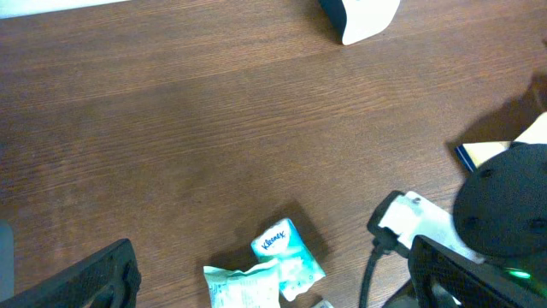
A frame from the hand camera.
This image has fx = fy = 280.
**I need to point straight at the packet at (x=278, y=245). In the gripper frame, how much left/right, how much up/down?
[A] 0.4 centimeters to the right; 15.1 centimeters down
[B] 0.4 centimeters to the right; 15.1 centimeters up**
[A] 0.4 centimeters to the right; 15.1 centimeters down

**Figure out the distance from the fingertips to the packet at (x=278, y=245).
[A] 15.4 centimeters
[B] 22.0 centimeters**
[B] 22.0 centimeters

